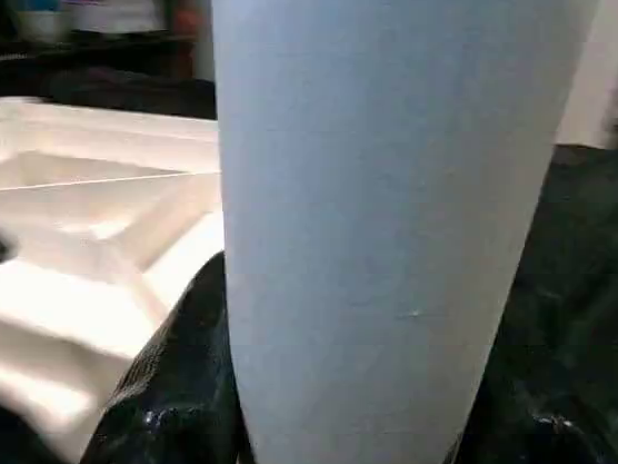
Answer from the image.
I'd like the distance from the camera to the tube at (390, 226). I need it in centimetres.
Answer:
5 cm
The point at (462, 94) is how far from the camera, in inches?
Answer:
2 in
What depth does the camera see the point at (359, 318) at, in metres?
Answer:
0.06 m
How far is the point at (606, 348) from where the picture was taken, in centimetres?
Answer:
22 cm
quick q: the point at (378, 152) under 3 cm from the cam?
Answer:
no
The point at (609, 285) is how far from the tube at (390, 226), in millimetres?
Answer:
274 mm
